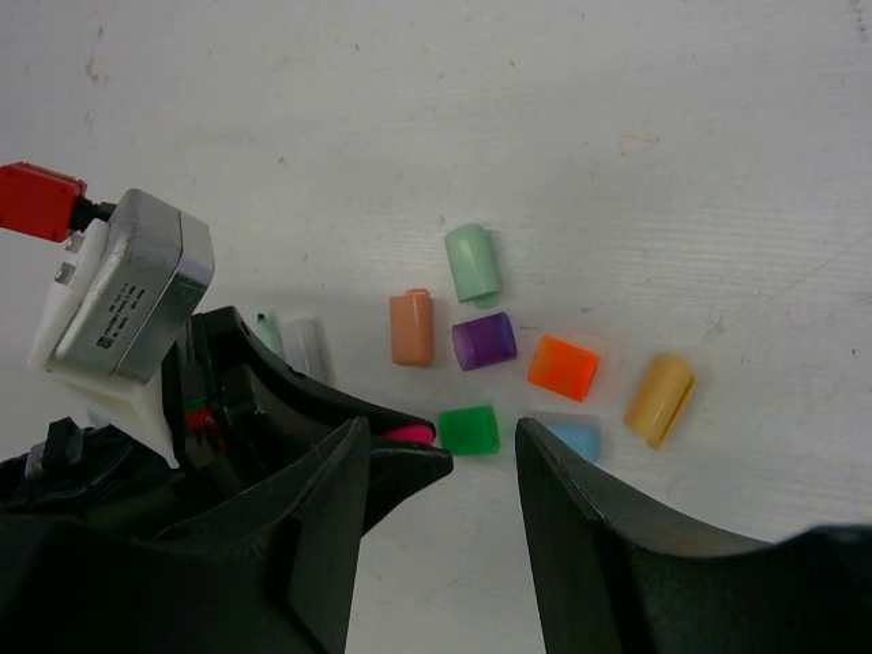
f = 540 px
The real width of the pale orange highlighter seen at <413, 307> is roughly 24 millimetres.
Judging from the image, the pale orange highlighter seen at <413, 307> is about 43 millimetres long.
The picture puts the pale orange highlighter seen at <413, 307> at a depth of 304 millimetres.
